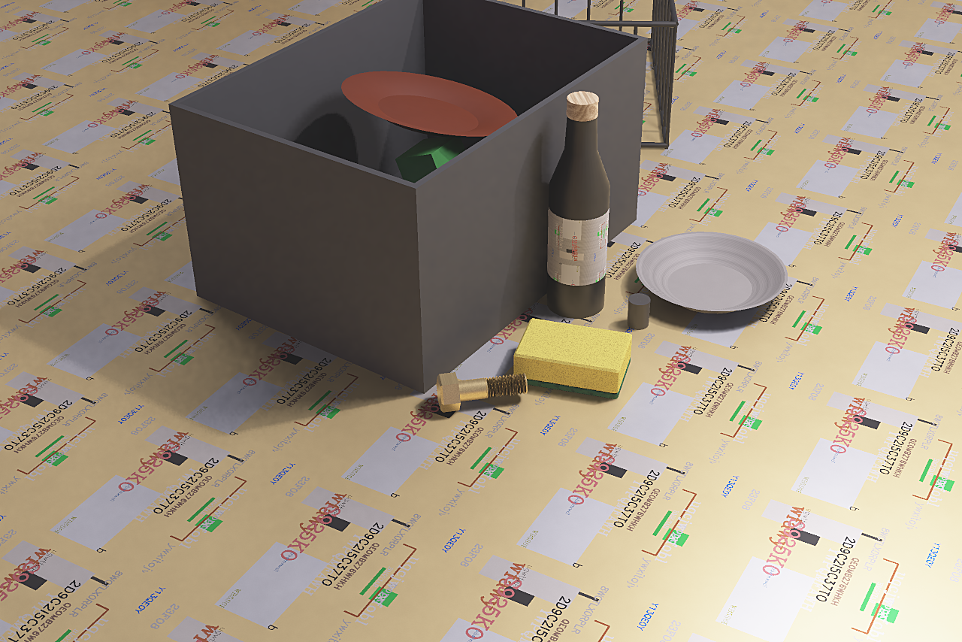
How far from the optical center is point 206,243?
1.390 m

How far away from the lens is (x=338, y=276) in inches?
50.82

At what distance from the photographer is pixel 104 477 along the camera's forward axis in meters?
1.202

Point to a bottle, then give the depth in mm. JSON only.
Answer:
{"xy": [578, 216], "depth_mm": 1335}

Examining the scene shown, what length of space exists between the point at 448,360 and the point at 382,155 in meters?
0.396

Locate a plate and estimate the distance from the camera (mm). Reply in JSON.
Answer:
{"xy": [712, 271], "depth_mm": 1466}

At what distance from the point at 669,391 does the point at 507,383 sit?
0.155 meters

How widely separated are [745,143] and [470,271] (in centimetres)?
57.5

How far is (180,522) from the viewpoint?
3.782 feet

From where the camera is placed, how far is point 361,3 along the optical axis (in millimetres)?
2131

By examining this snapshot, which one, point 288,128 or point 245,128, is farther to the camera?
point 288,128

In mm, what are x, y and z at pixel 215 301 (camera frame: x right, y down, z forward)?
(-276, -20, 1428)

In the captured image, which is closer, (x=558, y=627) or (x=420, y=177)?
(x=558, y=627)

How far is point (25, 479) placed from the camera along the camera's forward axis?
1.201 m

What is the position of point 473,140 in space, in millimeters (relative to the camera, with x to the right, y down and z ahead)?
(-9, -217, 1648)

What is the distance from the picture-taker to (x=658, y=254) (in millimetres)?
1472

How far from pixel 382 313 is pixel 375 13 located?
417 millimetres

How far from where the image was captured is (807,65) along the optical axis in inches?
75.59

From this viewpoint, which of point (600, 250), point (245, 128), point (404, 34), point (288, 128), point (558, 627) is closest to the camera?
point (558, 627)
